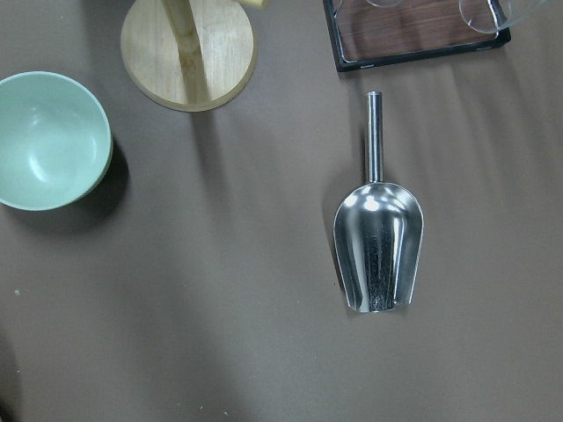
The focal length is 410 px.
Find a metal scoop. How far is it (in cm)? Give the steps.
Pixel: (378, 221)
Endpoints: (378, 92), (378, 310)
Size in the image = 310 - 92 = 218 px
Physical size ≈ 23.4 cm
Depth = focal length · physical size / size in the image = 410 · 23.4 / 218 = 44.0 cm
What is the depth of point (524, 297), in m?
0.477
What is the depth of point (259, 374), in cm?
44.4
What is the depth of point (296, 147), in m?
0.465
